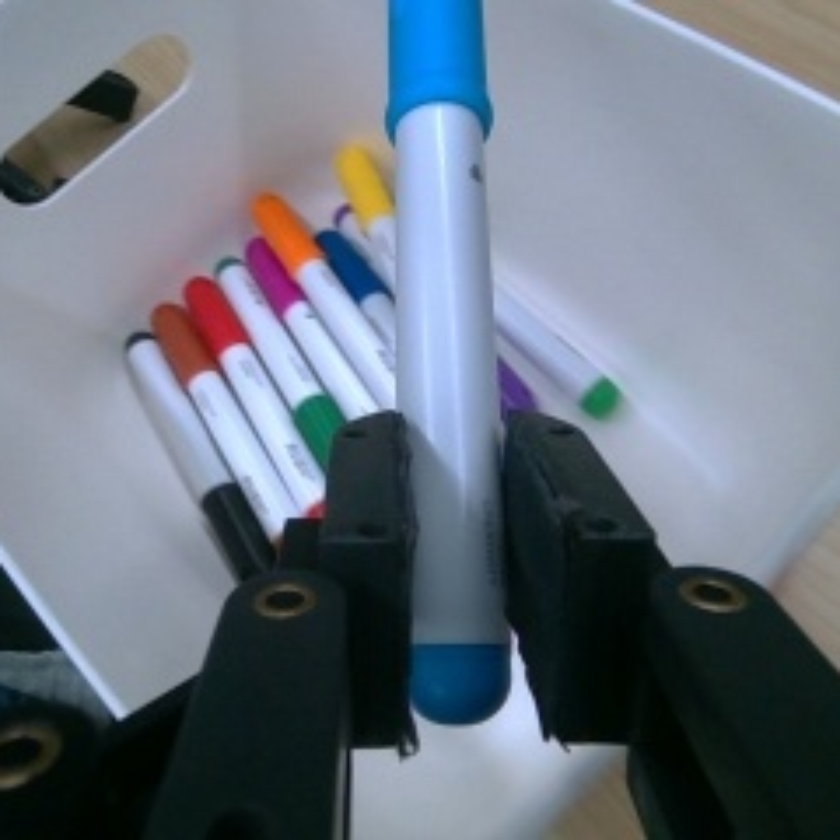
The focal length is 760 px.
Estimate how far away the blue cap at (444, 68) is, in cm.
13.7
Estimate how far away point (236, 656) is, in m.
0.06
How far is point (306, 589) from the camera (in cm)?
7.3
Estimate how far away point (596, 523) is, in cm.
7.7
